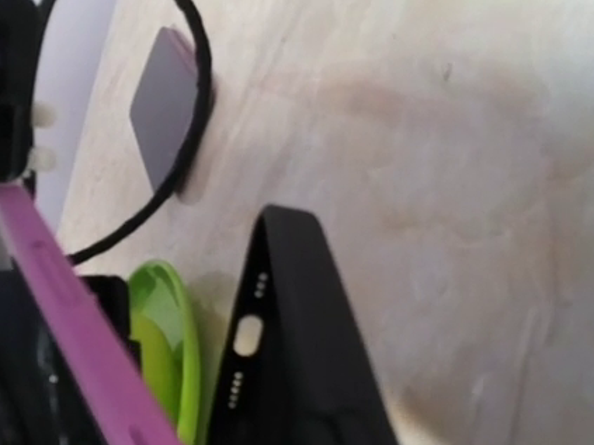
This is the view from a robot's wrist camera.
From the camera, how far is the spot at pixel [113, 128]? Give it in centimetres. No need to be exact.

about 58 cm

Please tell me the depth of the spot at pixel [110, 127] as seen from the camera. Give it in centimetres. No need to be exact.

about 59 cm

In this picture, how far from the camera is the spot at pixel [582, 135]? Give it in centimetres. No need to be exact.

about 16 cm

